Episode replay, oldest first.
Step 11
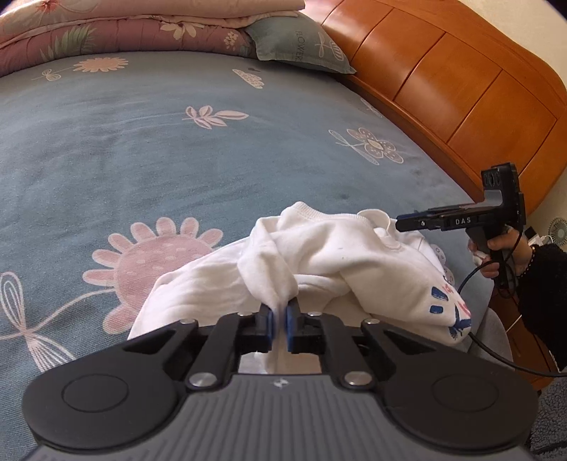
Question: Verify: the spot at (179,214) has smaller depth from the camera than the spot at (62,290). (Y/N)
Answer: N

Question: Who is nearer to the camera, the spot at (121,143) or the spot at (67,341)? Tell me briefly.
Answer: The spot at (67,341) is closest.

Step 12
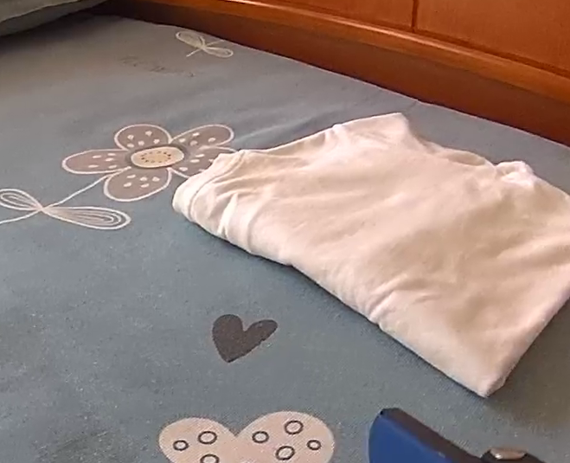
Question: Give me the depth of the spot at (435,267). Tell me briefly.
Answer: I'd estimate 39.6 cm.

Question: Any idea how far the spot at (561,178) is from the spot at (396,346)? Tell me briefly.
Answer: Roughly 30.7 cm in a straight line.

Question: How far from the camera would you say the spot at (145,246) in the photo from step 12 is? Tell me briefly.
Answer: It's 44.9 cm away.

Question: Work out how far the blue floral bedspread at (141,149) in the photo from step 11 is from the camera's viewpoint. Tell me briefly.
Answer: Estimated at 30.0 cm.

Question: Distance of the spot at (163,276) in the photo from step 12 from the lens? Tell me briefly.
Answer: Roughly 41.9 cm.

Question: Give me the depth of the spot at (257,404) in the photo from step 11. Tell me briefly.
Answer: 5.2 cm.

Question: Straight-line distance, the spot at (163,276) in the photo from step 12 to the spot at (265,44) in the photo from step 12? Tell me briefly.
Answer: Estimated: 53.0 cm.

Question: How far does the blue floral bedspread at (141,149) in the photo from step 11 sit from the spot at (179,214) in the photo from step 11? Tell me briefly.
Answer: Looks like 12.6 cm.

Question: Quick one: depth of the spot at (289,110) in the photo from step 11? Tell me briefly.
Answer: I'd say 53.9 cm.

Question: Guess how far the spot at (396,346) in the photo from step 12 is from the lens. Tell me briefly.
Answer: The depth is 37.3 cm.

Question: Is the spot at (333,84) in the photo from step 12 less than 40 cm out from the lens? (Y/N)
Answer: N

